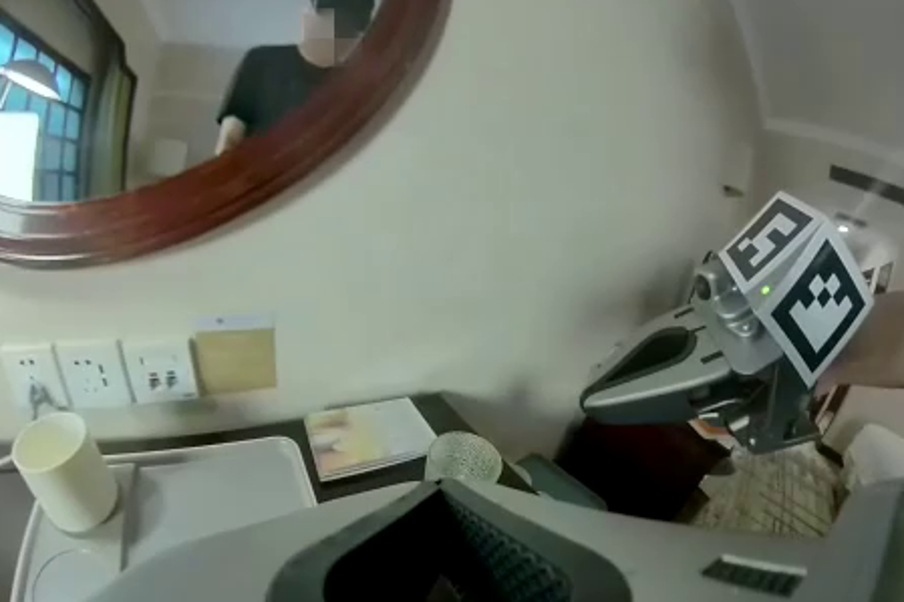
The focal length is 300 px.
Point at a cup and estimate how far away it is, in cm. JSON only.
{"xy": [460, 460], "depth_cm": 33.3}
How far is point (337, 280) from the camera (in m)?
0.402
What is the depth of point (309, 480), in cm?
30.4
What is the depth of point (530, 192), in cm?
52.0
